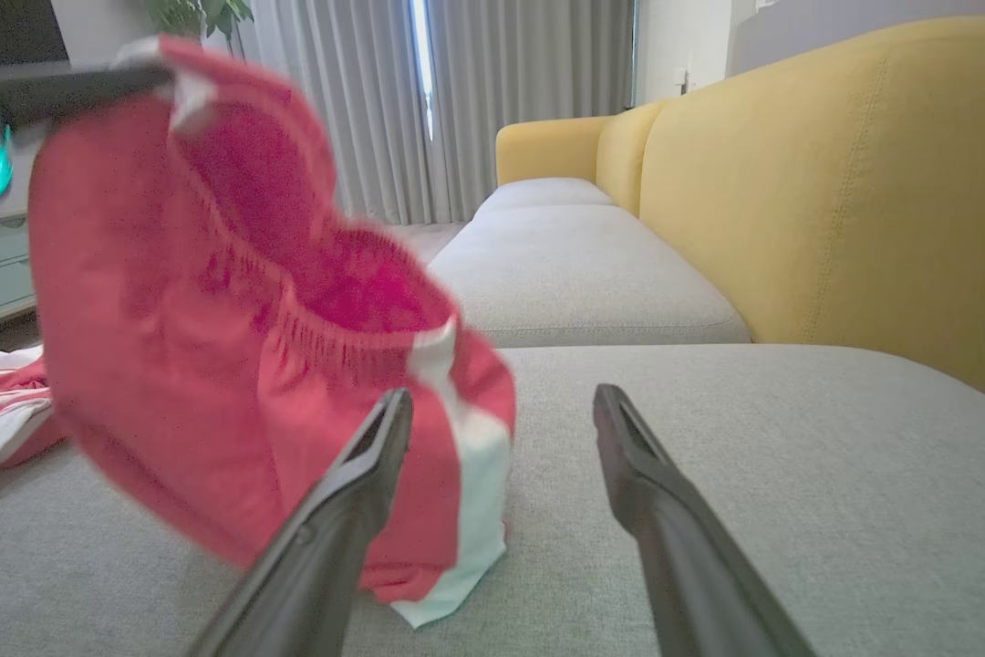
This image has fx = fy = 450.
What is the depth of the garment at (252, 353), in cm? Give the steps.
True span ≈ 28.5 cm
Edge pixels: (76, 120), (448, 613)
Span in the image = √((448 - 76)² + (613 - 120)²) = 618 px
Depth = focal length · true span / span in the image = 450 · 28.5 / 618 = 20.8 cm
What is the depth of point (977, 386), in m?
0.550
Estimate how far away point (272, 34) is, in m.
3.226
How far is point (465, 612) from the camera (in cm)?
20.1
